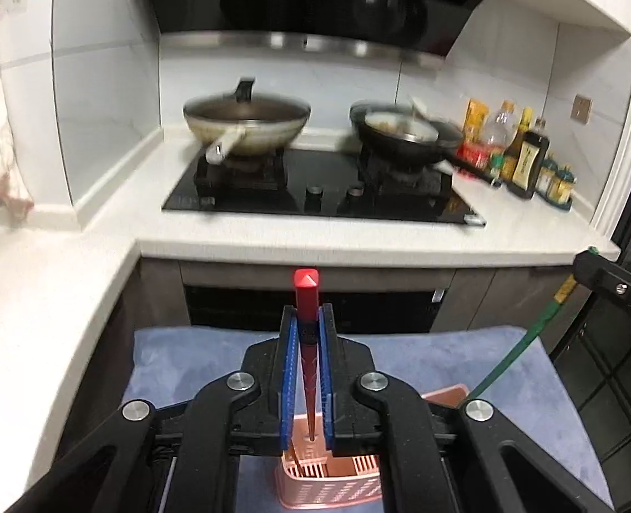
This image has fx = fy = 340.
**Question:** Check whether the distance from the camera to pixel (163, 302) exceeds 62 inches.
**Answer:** no

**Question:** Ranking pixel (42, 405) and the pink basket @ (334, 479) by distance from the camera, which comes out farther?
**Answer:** pixel (42, 405)

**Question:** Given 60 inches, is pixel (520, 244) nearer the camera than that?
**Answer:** yes

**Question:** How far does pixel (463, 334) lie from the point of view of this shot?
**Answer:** 21.9 inches

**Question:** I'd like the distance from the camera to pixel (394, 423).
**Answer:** 2.6 inches

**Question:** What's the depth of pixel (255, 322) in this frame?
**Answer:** 30.1 inches

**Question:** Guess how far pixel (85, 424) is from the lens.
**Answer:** 15.3 inches

